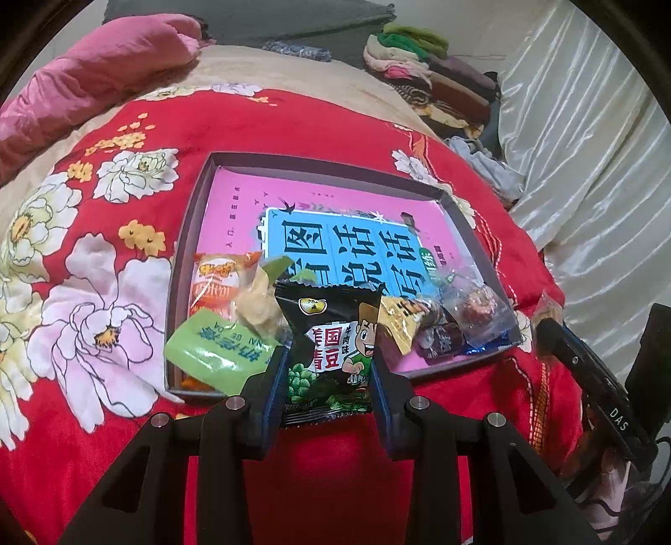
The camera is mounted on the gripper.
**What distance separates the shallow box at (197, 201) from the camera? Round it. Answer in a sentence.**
From where the picture was taken, the shallow box at (197, 201) is about 19 cm away.

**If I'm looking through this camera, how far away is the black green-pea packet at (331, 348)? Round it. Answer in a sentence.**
Looking through the camera, the black green-pea packet at (331, 348) is about 10 cm away.

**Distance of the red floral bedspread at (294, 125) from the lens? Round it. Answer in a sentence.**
The red floral bedspread at (294, 125) appears at a camera distance of 36 cm.

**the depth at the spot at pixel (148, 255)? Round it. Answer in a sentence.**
The range from the camera to the spot at pixel (148, 255) is 16 cm.

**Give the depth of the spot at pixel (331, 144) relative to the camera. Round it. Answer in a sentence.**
The spot at pixel (331, 144) sits 35 cm from the camera.

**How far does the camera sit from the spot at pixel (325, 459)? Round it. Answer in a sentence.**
Seen from the camera, the spot at pixel (325, 459) lies at a depth of 14 cm.

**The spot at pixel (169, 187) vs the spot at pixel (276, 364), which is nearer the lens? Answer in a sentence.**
Between the spot at pixel (169, 187) and the spot at pixel (276, 364), the one that comes first in depth is the spot at pixel (276, 364).

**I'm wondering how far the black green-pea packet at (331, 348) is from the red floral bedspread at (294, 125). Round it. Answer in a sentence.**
A straight line from the red floral bedspread at (294, 125) to the black green-pea packet at (331, 348) would be 39 cm long.

